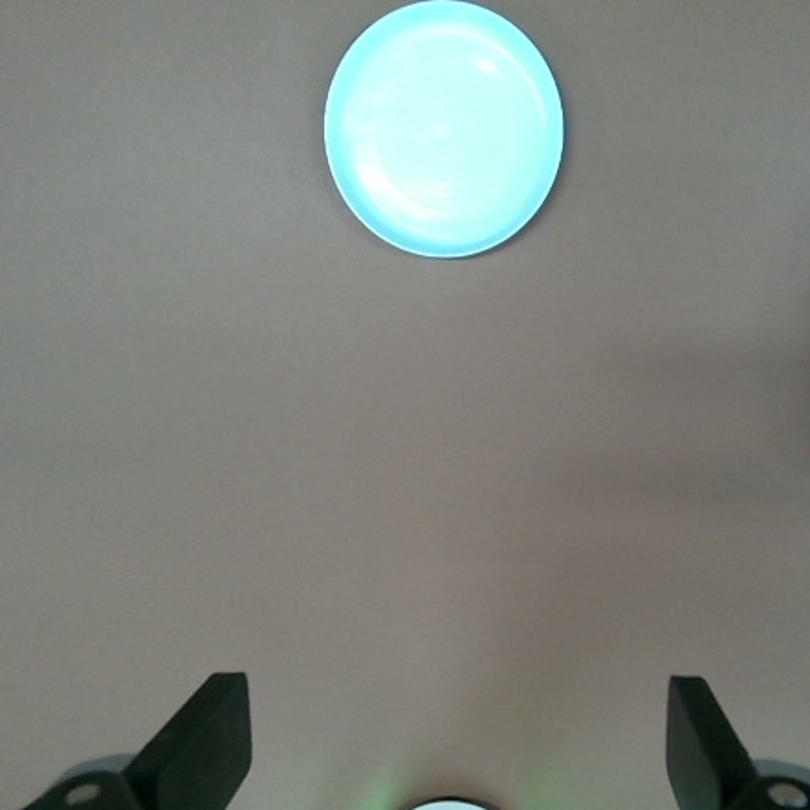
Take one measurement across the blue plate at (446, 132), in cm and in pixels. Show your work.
True span ≈ 18.5 cm
Opposite edges: (325, 129), (563, 129)
Span in the image = 563 - 325 = 238 px
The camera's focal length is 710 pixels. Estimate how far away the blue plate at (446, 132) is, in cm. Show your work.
Depth = focal length * true span / span in the image = 710 * 18.5 / 238 = 55.2 cm
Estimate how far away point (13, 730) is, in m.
0.724
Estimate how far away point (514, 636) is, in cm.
67.6
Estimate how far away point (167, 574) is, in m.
0.671
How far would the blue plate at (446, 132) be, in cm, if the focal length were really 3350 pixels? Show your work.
Depth = focal length * true span / span in the image = 3350 * 18.5 / 238 = 260.4 cm
